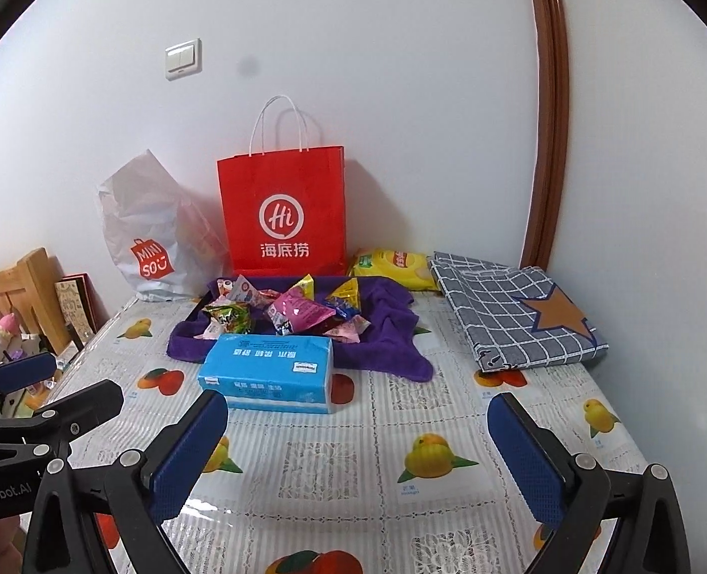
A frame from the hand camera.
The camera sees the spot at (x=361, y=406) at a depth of 35 cm.
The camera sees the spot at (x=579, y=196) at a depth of 50 cm.
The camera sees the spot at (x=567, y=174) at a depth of 53 cm.
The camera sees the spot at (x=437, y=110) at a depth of 55 cm.
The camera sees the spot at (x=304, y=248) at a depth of 56 cm.
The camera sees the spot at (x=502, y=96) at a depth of 52 cm.
